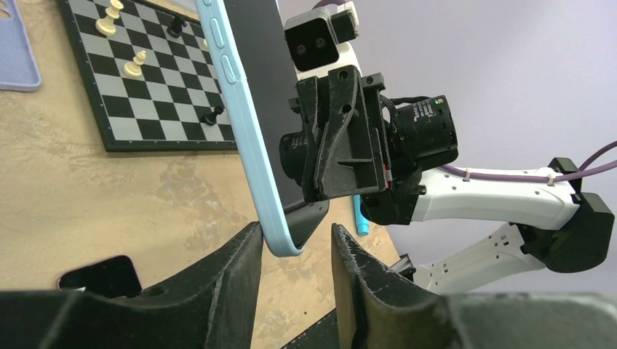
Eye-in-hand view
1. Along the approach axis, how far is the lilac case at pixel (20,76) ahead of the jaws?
25.5 cm.
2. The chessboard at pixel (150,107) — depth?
46.8 cm.
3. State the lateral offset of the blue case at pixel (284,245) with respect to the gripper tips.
0.5 cm left.
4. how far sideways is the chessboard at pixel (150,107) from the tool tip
23.6 cm left.
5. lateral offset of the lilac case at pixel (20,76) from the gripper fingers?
34.0 cm left.
